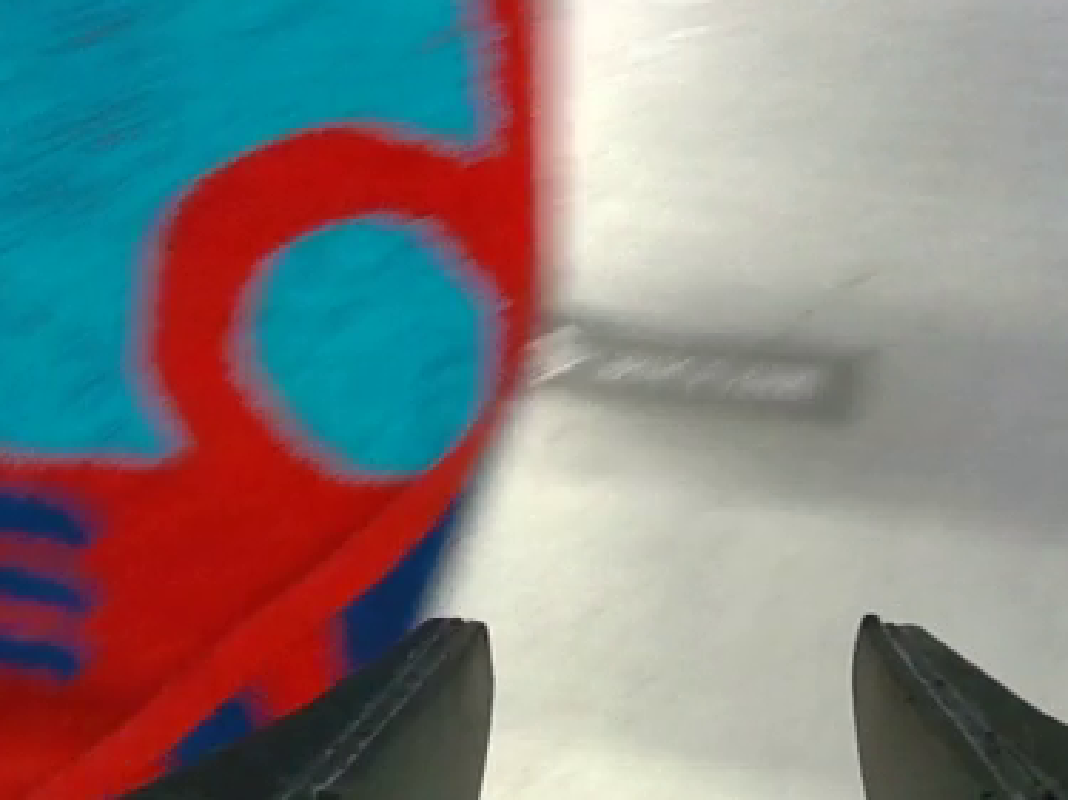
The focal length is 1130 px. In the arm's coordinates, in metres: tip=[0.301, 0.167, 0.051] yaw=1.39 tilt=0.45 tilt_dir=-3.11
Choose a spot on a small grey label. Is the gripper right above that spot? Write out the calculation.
Small grey label: pixel (579, 351)
Going straight down, the gripper lands at: (683, 474)
Gap right in the image: about -0.018 m
Gap up in the image: about 0.021 m
Image right, in the arm's axes = (cos(yaw), sin(yaw)) = (cos(1.39), sin(1.39)) = (0.180, 0.984)
Image up, in the arm's axes = (-sin(yaw), cos(yaw)) = (-0.984, 0.180)
Move = gap right * image right + gap up * image up = -0.018 * (0.180, 0.984) + 0.021 * (-0.984, 0.180) = (-0.024, -0.014) m
Goal = tip + move = (0.301, 0.167) + (-0.024, -0.014) = (0.277, 0.153) m
Length of the move = sqrt((-0.024)^2 + (-0.014)^2) = 0.028 m
Lined up (within 0.02 m)? 0.028 >= 0.02, so no
